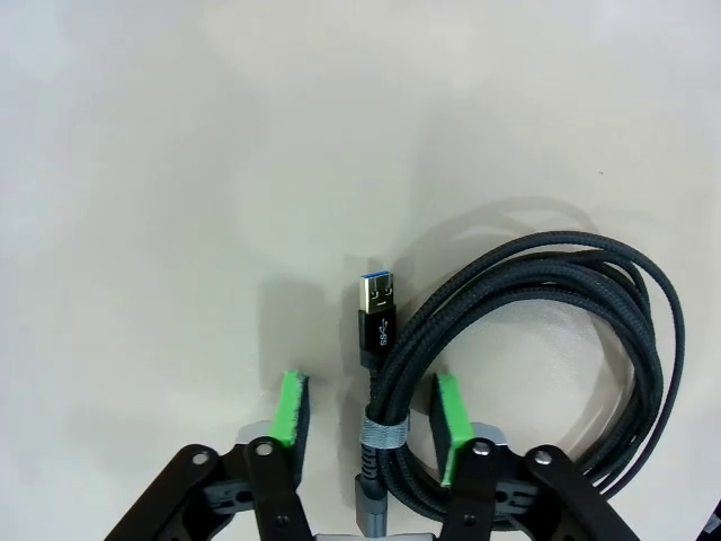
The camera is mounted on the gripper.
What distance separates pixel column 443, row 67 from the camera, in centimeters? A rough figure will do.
~12 cm
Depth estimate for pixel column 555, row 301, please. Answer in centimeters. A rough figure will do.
~13 cm
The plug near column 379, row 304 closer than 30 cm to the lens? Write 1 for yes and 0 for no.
1
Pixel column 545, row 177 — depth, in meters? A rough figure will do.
~0.13 m
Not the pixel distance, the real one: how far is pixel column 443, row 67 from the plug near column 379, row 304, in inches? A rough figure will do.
~3 in
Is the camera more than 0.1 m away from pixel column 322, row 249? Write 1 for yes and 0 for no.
1
